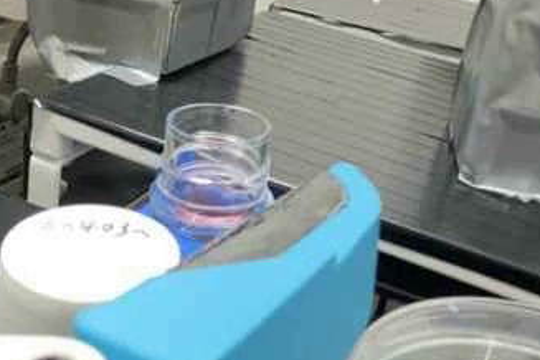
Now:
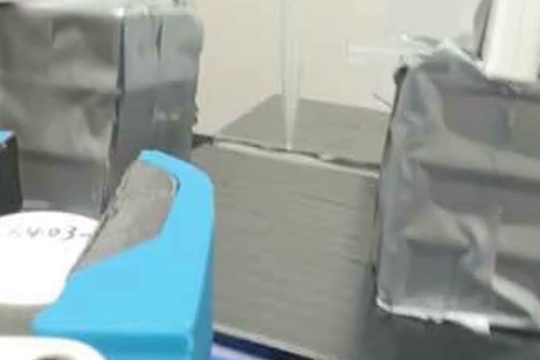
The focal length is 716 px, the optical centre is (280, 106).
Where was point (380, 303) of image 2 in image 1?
[462, 178]
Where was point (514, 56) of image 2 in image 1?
out of view
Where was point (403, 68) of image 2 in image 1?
out of view
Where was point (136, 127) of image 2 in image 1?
out of view
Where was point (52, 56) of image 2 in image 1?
out of view
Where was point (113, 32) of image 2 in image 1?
out of view
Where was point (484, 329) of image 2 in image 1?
out of view
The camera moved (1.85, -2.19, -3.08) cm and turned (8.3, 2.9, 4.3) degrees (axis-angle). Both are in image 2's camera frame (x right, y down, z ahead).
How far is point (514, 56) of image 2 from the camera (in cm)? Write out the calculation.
Same point in image 1: out of view, so can't triangulate
Estimated depth ~ 29.9 cm
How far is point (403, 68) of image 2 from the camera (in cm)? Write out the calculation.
Same point in image 1: out of view, so can't triangulate
Estimated depth ~ 33.3 cm
